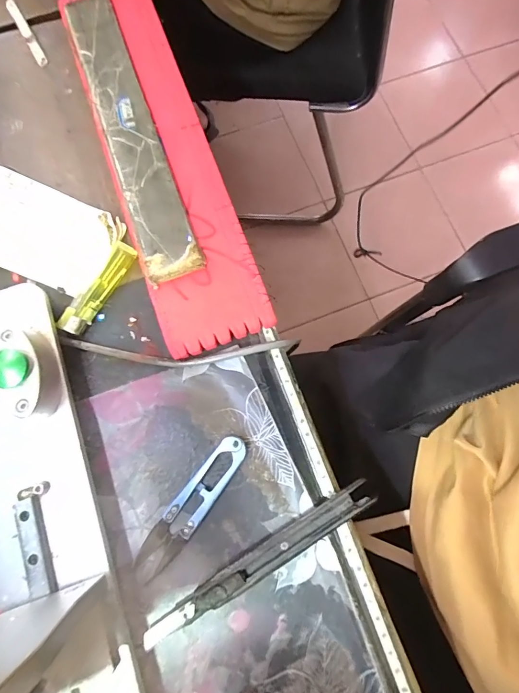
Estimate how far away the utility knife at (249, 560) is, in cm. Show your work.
Opposite edges: (144, 645), (363, 497)
Real size across the view ≈ 16.9 cm
Size in the image = √((363 − 144)² + (645 − 497)²) = 264 px
Focal length ≈ 380 px
Depth = focal length × real size ÷ size in the image = 380 × 16.9 ÷ 264 = 24.3 cm
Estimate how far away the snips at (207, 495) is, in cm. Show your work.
Opposite edges: (240, 438), (137, 580)
Real size across the view ≈ 11.8 cm
Size in the image = √((240 − 137)² + (580 − 438)²) = 175 px
Depth = focal length × real size ÷ size in the image = 380 × 11.8 ÷ 175 = 25.6 cm
